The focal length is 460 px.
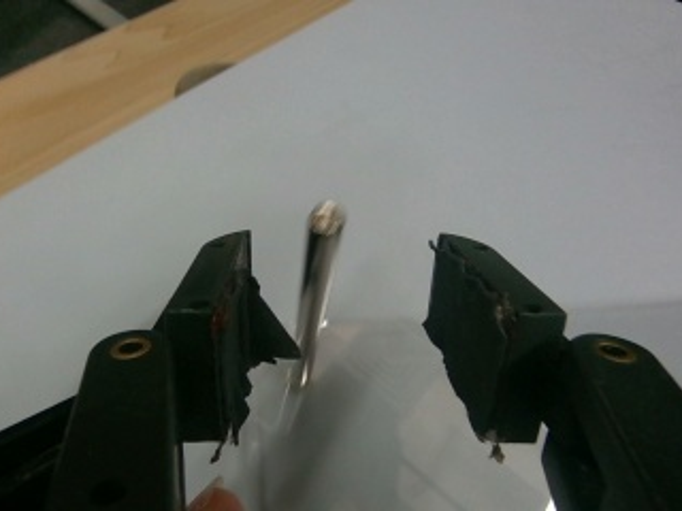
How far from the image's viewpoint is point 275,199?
0.172 metres

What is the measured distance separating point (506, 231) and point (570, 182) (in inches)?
1.78

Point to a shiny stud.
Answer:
[320,288]

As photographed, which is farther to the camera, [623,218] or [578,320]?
[623,218]

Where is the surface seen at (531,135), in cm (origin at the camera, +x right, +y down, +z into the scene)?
(8.5, -5.4, 21.7)

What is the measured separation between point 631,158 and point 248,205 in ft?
0.566

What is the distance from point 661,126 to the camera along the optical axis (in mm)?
235

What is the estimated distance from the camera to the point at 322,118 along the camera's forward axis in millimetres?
203

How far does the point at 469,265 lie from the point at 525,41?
227 millimetres

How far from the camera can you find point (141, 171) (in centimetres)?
17.0

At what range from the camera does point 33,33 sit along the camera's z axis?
48.32 inches

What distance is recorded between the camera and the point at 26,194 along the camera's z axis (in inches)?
6.13

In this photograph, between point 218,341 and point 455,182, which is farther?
point 455,182

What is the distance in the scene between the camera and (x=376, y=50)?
0.789ft

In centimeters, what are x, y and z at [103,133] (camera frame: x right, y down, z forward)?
(-11.1, -5.7, 20.6)

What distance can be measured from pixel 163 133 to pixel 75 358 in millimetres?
99

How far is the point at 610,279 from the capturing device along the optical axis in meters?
0.174

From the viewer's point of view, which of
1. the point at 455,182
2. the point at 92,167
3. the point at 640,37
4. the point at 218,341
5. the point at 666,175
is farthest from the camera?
the point at 640,37
